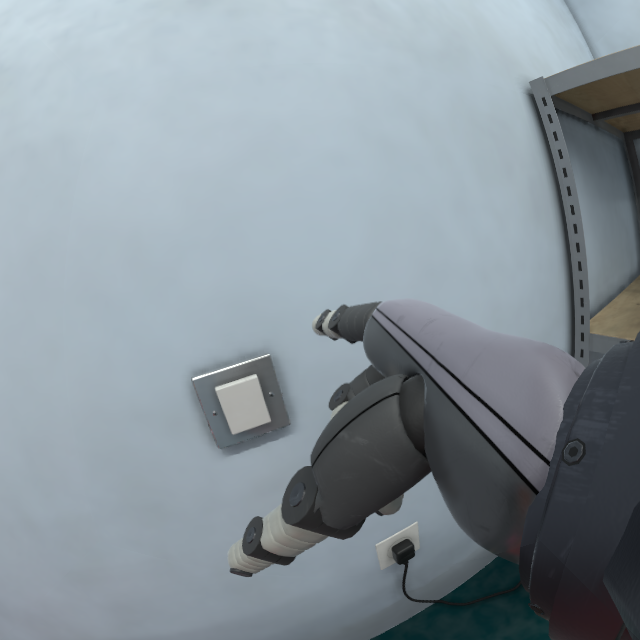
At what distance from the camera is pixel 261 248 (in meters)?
0.323

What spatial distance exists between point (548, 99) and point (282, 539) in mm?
765

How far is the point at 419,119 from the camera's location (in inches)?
14.75

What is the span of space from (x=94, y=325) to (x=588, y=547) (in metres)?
0.355

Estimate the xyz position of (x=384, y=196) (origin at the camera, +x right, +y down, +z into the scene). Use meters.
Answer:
(0.077, -0.148, 0.367)

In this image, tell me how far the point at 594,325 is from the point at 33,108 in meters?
1.009

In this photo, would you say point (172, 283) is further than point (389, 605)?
No

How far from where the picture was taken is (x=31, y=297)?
23.9 cm

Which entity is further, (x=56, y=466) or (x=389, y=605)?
(x=389, y=605)

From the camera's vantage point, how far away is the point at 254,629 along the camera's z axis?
1.234ft

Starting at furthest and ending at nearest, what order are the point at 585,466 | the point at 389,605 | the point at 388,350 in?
the point at 389,605 > the point at 388,350 > the point at 585,466

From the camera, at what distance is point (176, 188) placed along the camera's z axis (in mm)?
284

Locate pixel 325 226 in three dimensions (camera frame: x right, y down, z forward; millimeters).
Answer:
(6, -101, 345)

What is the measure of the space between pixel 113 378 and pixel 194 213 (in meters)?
0.185

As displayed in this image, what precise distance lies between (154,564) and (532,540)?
0.472 meters

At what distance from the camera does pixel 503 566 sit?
46.9cm

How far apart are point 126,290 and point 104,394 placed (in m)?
0.110

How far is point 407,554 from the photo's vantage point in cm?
43.0

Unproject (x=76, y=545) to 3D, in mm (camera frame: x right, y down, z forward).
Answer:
(-317, 293, 268)

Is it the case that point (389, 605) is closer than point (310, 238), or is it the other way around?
point (310, 238)

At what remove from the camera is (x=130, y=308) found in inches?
11.10

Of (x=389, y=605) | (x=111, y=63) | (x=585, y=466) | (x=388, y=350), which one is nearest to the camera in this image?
(x=585, y=466)

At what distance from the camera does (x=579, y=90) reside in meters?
0.427
